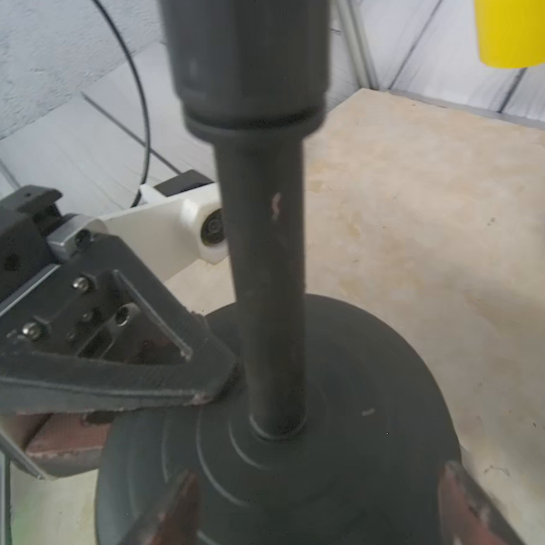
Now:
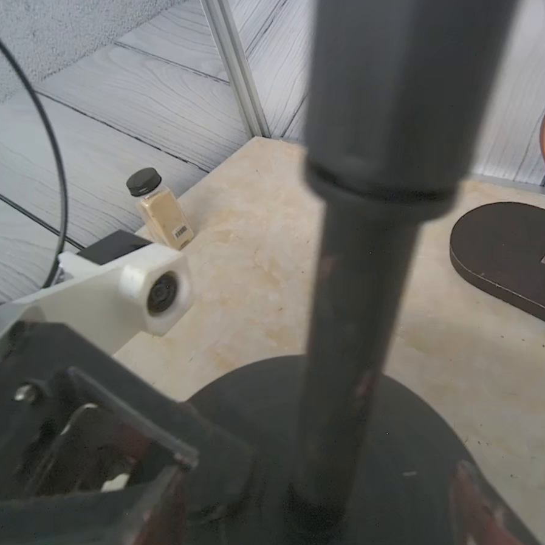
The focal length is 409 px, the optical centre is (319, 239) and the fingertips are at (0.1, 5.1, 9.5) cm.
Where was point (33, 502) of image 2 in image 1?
[67, 358]
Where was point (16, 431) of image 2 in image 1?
[67, 308]
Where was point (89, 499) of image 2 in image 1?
[106, 366]
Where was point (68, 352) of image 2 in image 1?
[116, 259]
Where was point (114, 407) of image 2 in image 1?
[143, 306]
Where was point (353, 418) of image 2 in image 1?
[282, 338]
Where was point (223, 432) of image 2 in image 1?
[217, 341]
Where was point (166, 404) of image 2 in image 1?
[180, 311]
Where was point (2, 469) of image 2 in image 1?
[56, 333]
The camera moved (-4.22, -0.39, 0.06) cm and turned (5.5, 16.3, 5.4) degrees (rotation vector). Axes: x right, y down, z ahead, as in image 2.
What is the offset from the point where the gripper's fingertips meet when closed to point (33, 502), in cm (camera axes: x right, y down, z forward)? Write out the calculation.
In image 1: (67, 358)
Lens distortion: small
With the camera's turn undone = (67, 358) rotated by (-5.5, -16.3, -5.4) degrees = (-131, 479)
Disparity in x = -131 - 33 = -164 px
Pixels from centre = -131 - 319 = -450 px
Depth = (focal length * move right - pixels from centre * move ahead) / disparity = (409 * (-4.22) - (-450) * 0.06) / (-164) = (-1725.98 - (-27)) / (-164) = -1698.98 / (-164) = 10.4 cm
Right of the camera ~ -7.3 cm
Down from the camera ~ 6.2 cm
Offset = (right, down, depth) - fingertips = (-7.3, 6.2, 10.4) - (0.1, 5.1, 9.5) = (-7.4, 1.1, 0.9) cm
If I closed now, would that point be between the fingertips? no
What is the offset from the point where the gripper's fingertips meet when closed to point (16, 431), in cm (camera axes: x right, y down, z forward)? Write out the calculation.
In image 1: (67, 308)
Lens distortion: small
With the camera's turn undone = (67, 308) rotated by (-5.5, -16.3, -5.4) degrees = (-133, 412)
Disparity in x = -133 - 16 = -149 px
Pixels from centre = -133 - 319 = -452 px
Depth = (focal length * move right - pixels from centre * move ahead) / disparity = (409 * (-4.22) - (-452) * 0.06) / (-149) = (-1725.98 - (-27.12)) / (-149) = -1698.86 / (-149) = 11.4 cm
Right of the camera ~ -8.5 cm
Down from the camera ~ 5.0 cm
Offset = (right, down, depth) - fingertips = (-8.5, 5.0, 11.4) - (0.1, 5.1, 9.5) = (-8.6, -0.1, 1.9) cm
If I closed now, would that point be between the fingertips? no
